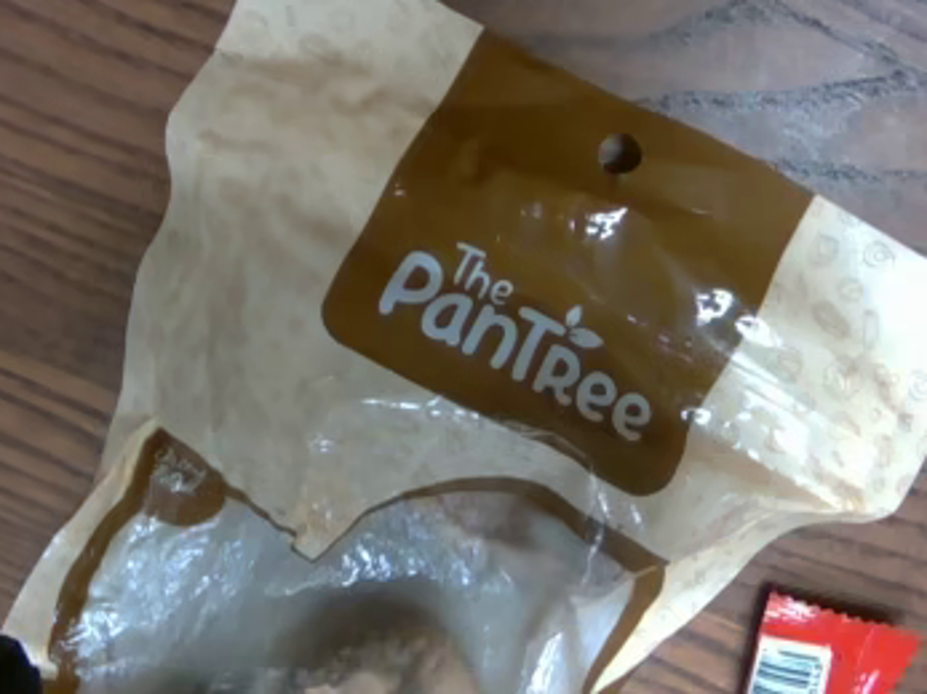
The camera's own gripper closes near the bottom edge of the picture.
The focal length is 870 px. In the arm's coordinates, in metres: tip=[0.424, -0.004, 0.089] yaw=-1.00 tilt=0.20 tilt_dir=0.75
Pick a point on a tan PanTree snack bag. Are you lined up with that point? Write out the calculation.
Tan PanTree snack bag: at (535, 361)
Where the gripper would land: (488, 472)
Error right in the picture ≈ 0.009 m
Error up in the picture ≈ 0.021 m
Picture right, in the arm's axes = (cos(yaw), sin(yaw)) = (cos(-1.00), sin(-1.00)) = (0.540, -0.841)
Picture up, in the arm's axes = (-sin(yaw), cos(yaw)) = (0.841, 0.540)
Move = error right × picture right + error up × picture up = 0.009 × (0.540, -0.841) + 0.021 × (0.841, 0.540) = (0.023, 0.004) m
Target = tip + move = (0.424, -0.004) + (0.023, 0.004) = (0.447, 0.000) m
Distance to move = √(0.023² + 0.004²) = 0.023 m
Lined up (within 0.02 m)? 0.023 ≥ 0.02, so no
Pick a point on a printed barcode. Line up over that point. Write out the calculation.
Printed barcode: at (789, 673)
Where the gripper would land: (488, 472)
Error right in the picture ≈ 0.066 m
Error up in the picture ≈ -0.052 m
Picture right, in the arm's axes = (cos(yaw), sin(yaw)) = (cos(-1.00), sin(-1.00)) = (0.540, -0.841)
Picture up, in the arm's axes = (-sin(yaw), cos(yaw)) = (0.841, 0.540)
Move = error right × picture right + error up × picture up = 0.066 × (0.540, -0.841) + (-0.052) × (0.841, 0.540) = (-0.008, -0.084) m
Target = tip + move = (0.424, -0.004) + (-0.008, -0.084) = (0.416, -0.088) m
Distance to move = √((-0.008)² + (-0.084)²) = 0.084 m
Already lined up (within 0.02 m)? 0.084 ≥ 0.02, so no
